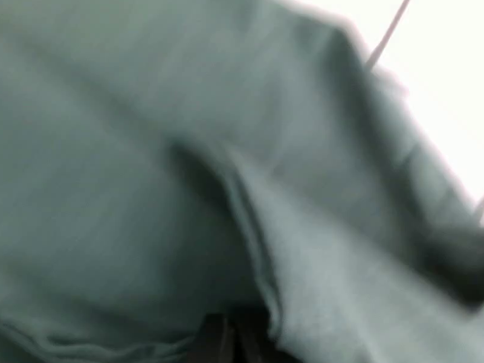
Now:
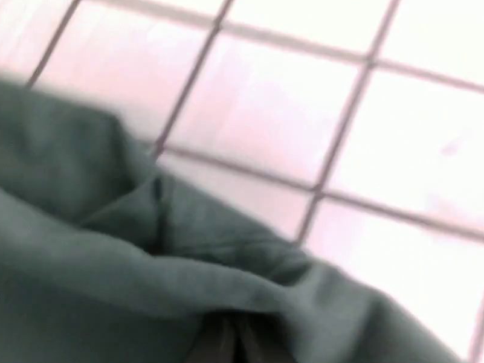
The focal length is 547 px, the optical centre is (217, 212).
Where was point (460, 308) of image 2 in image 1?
out of view
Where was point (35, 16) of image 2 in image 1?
out of view
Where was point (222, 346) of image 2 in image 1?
on the gripper
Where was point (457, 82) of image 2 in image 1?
out of view
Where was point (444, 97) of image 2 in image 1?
out of view
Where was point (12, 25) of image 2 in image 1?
out of view
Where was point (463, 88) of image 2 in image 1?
out of view
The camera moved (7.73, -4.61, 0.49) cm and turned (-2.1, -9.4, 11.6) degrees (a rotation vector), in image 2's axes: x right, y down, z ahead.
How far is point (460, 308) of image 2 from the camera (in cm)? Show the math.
In image 1: out of view, so can't triangulate
Estimated depth ≈ 13.2 cm
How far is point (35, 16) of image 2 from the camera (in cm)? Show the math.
In image 1: out of view, so can't triangulate
Estimated depth ≈ 18.0 cm
